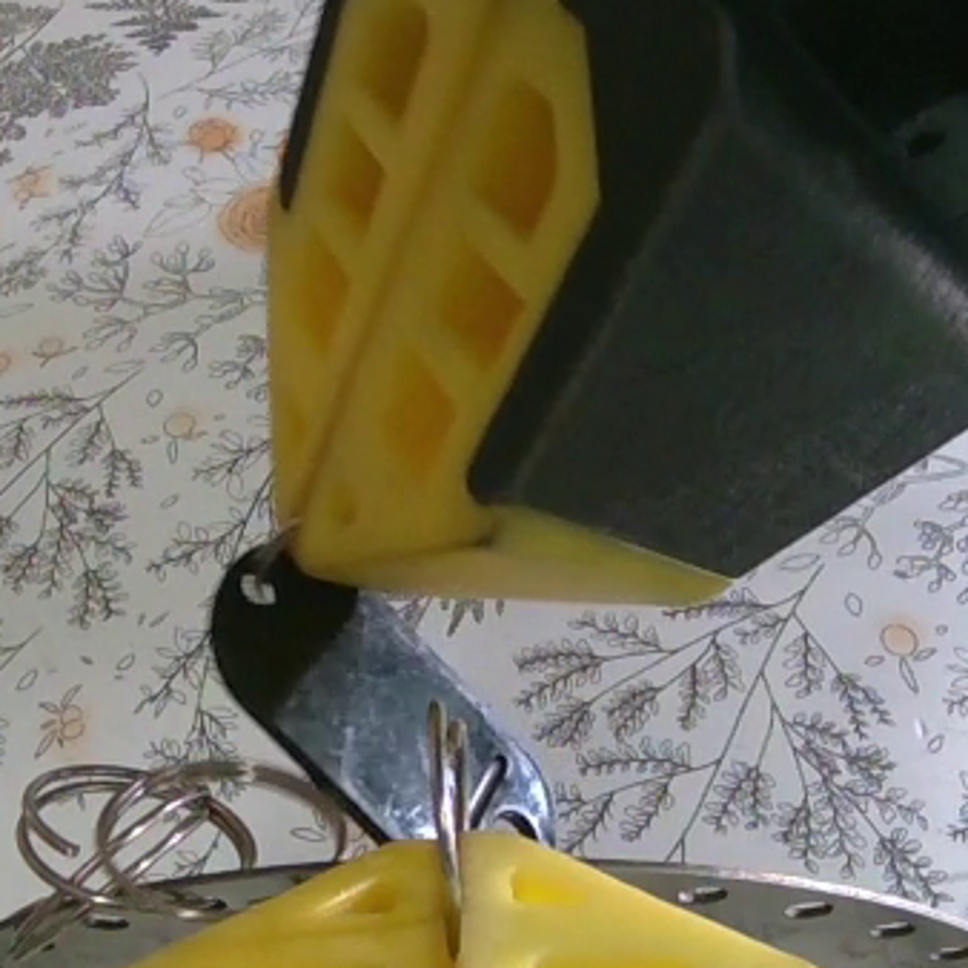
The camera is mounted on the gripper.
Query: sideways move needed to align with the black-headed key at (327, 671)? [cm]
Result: Left 1.3 cm.
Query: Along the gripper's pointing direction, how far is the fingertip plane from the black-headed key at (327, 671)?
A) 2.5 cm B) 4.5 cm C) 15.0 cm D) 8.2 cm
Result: A
